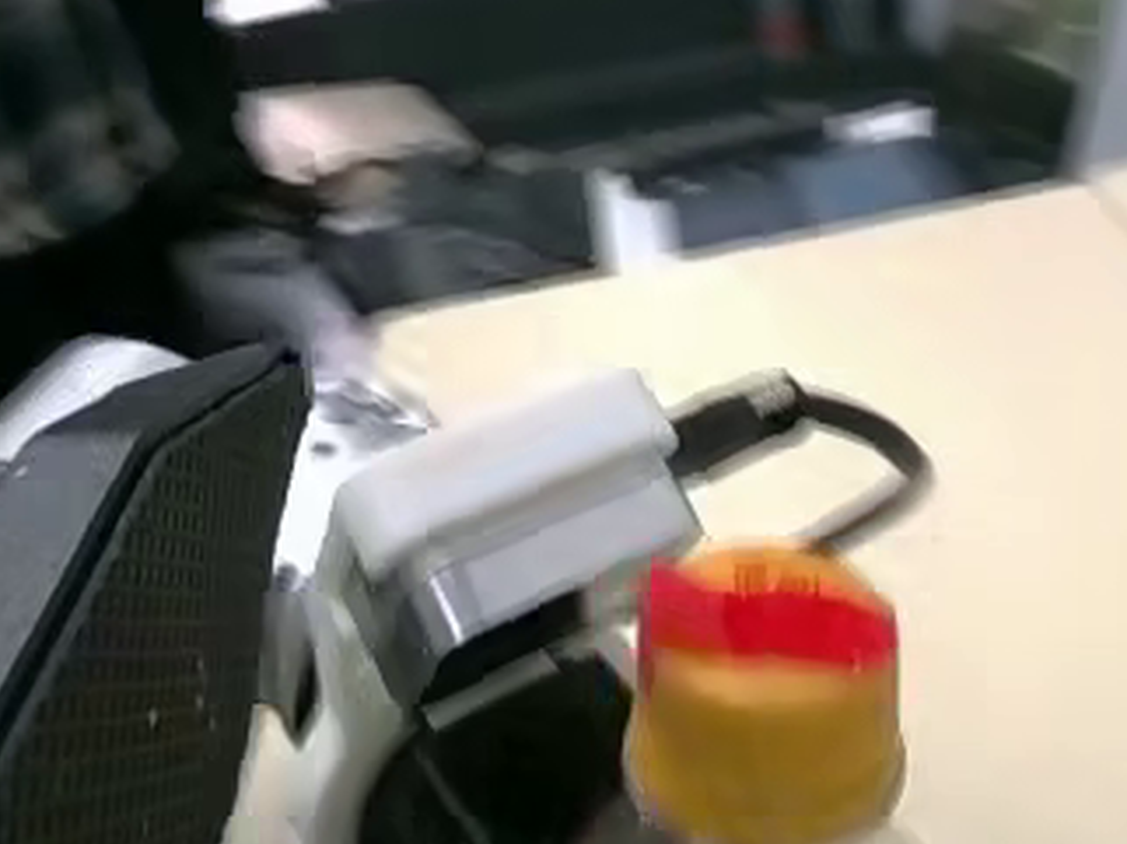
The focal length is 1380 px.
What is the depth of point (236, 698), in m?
0.085
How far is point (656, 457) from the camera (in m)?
0.193
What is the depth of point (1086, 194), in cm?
72.1
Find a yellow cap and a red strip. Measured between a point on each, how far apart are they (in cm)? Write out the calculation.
Yellow cap: pixel (764, 730), depth ≈ 14.0 cm
Red strip: pixel (677, 632), depth ≈ 14.4 cm
Difference in the image plane ≈ 1.2 cm
Depth difference = 14.4 - 14.0 = 0.4 cm
Distance = sqrt(difference in the image plane^2 + depth difference^2) = sqrt(1.2^2 + 0.4^2) = 1.3 cm
